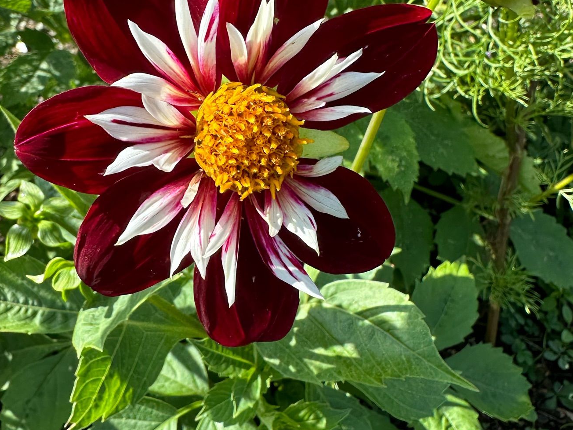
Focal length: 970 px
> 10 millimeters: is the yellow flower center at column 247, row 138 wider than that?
yes
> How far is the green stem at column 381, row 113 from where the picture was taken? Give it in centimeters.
Depth: 25.8 centimeters.
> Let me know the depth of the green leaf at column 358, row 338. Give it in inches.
That's 11.0 inches.
